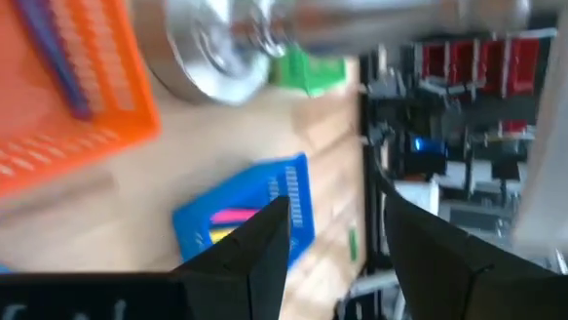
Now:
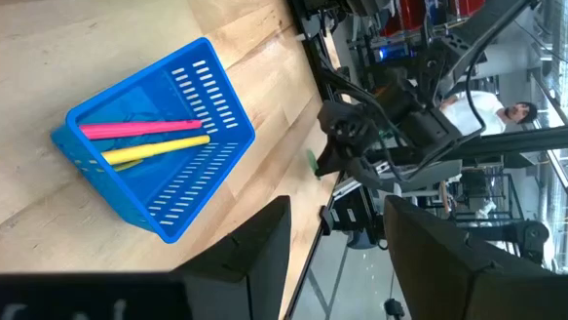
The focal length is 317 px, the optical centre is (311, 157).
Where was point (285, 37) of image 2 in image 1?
[351, 140]
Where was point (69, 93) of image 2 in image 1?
[194, 180]
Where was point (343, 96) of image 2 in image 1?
[383, 196]
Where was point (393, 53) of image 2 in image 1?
[429, 147]
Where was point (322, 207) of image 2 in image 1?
[339, 303]
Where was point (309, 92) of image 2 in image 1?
[356, 187]
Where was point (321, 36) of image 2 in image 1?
[380, 145]
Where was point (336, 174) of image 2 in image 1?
[357, 267]
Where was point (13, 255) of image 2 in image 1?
hidden
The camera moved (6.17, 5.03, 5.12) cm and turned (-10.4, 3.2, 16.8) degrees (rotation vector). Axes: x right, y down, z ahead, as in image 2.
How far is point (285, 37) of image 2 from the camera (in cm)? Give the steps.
Match in image 1: (351, 140)
Lens distortion: small
Corrected for the turn = (351, 140) rotated by (10.4, -3.2, -16.8) degrees = (319, 73)
Shift in y = 73 - 37 = 36 px
Pixels from centre = 73 - 157 = -84 px
Depth = (focal length * move down - pixels from centre * move ahead) / shift = (317 * 5.03 - (-84) * 5.12) / 36 = (1594.51 - (-430.08)) / 36 = 2024.59 / 36 = 56.2 cm
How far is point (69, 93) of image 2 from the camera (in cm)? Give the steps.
Match in image 1: (194, 180)
Lens distortion: small
Corrected for the turn = (194, 180) rotated by (10.4, -3.2, -16.8) degrees = (178, 159)
Shift in x = 178 - 69 = 109 px
Pixels from centre = 178 - 311 = -133 px
Depth = (focal length * move right - pixels from centre * move ahead) / shift = (317 * 6.17 - (-133) * 5.12) / 109 = (1955.89 - (-680.96)) / 109 = 2636.85 / 109 = 24.2 cm
